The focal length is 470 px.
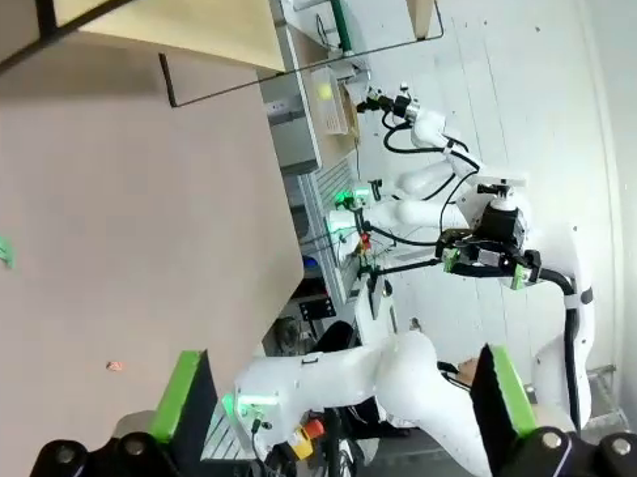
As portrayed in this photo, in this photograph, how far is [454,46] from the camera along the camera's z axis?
3.267m

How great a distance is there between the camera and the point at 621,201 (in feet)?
10.592

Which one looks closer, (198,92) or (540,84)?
(198,92)

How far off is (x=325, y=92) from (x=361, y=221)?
66.5 centimetres

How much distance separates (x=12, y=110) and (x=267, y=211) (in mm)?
657

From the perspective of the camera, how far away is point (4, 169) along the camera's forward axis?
0.336 metres

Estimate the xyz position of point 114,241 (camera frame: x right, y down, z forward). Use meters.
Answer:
(-0.217, 0.003, 0.470)

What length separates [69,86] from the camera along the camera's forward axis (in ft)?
1.419

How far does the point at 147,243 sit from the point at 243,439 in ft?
1.827

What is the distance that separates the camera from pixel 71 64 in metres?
0.437

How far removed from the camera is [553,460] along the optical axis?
0.277 feet

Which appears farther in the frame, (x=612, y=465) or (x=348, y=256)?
(x=348, y=256)

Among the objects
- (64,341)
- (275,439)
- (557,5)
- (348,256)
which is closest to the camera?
(64,341)

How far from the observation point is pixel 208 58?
1.220ft

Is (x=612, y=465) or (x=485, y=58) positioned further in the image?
(x=485, y=58)

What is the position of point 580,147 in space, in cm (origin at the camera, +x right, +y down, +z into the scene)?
(202.4, -71.2, 323.0)

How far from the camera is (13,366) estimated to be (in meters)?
0.307

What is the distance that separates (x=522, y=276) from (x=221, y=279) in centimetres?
47.5

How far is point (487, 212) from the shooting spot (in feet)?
2.140

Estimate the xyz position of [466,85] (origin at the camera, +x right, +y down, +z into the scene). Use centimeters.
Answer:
(111.1, -115.5, 331.3)

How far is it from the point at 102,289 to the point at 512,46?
3.548 metres

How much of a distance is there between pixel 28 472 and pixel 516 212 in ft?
2.165

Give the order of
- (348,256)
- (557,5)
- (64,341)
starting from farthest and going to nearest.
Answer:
(557,5), (348,256), (64,341)
